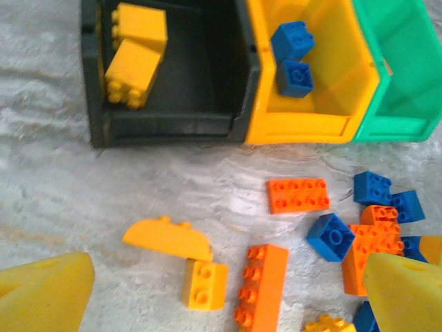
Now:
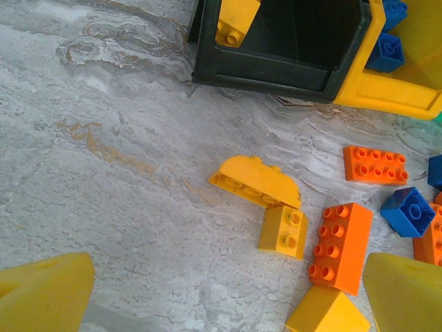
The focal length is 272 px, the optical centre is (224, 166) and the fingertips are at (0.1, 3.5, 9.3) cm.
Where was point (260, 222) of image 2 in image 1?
[182, 273]
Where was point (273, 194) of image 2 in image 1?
[181, 253]
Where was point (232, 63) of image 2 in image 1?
[130, 127]
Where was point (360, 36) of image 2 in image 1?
[253, 84]
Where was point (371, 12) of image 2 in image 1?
[260, 61]
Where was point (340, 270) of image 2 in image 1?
[257, 315]
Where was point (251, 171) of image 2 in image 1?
[156, 235]
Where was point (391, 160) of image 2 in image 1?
[312, 188]
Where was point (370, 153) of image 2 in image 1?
[290, 185]
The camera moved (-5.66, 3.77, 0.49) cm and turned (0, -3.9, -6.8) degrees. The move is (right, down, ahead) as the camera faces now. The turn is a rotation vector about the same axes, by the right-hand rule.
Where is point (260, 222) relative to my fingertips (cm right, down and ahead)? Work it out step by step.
Same point in image 1: (182, 273)
Lens distortion: small
With the camera's turn undone = (182, 273) rotated by (0, 3.9, 6.8) degrees = (189, 267)
Parallax in x = 189 − 260 = -71 px
Pixels from centre = 189 − 224 = -35 px
Depth = (focal length × move right − pixels from centre × move ahead) / parallax = (272 × (-5.66) − (-35) × 0.49) / (-71) = (-1539.52 − (-17.15)) / (-71) = -1522.37 / (-71) = 21.4 cm
Right of the camera = (x − centre x) × depth / focal length = (260 − 224) × 21.4 / 272 = 2.8 cm
Down from the camera = (y − centre y) × depth / focal length = (222 − 166) × 21.4 / 272 = 4.4 cm
From the fingertips = (right, down, depth) − fingertips = (2.8, 4.4, 21.4) − (0.1, 3.5, 9.3) = (2.7, 0.9, 12.1) cm
Between the fingers? no
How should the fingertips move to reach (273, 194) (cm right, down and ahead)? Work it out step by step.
Same point in image 1: (181, 253)
Lens distortion: small
With the camera's turn undone = (181, 253) rotated by (0, 3.9, 6.8) degrees = (190, 248)
Parallax in x = 190 − 273 = -83 px
Pixels from centre = 190 − 224 = -34 px
Depth = (focal length × move right − pixels from centre × move ahead) / parallax = (272 × (-5.66) − (-34) × 0.49) / (-83) = (-1539.52 − (-16.66)) / (-83) = -1522.86 / (-83) = 18.3 cm
Right of the camera = (x − centre x) × depth / focal length = (273 − 224) × 18.3 / 272 = 3.3 cm
Down from the camera = (y − centre y) × depth / focal length = (194 − 166) × 18.3 / 272 = 1.9 cm
From the fingertips = (right, down, depth) − fingertips = (3.3, 1.9, 18.3) − (0.1, 3.5, 9.3) = (3.2, -1.6, 9.0) cm
Between the fingers? no
